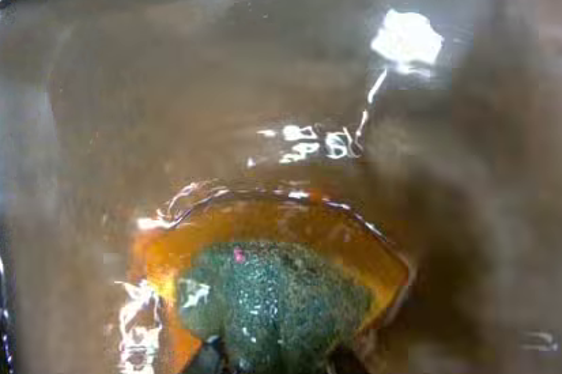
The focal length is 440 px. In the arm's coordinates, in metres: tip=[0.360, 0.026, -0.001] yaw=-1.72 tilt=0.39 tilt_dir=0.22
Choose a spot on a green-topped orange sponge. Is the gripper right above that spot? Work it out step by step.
Green-topped orange sponge: pixel (278, 297)
Spot straight below the gripper: (272, 342)
Offset right in the image ≈ 0.004 m
Offset up in the image ≈ 0.016 m
Image right, in the arm's axes = (cos(yaw), sin(yaw)) = (cos(-1.72), sin(-1.72)) = (-0.149, -0.989)
Image up, in the arm's axes = (-sin(yaw), cos(yaw)) = (0.989, -0.149)
Move = offset right × image right + offset up × image up = 0.004 × (-0.149, -0.989) + 0.016 × (0.989, -0.149) = (0.015, -0.006) m
Goal = tip + move = (0.360, 0.026) + (0.015, -0.006) = (0.375, 0.020) m
Distance to move = √(0.015² + (-0.006)²) = 0.016 m
Lined up (within 0.02 m)? 0.016 < 0.02, so yes
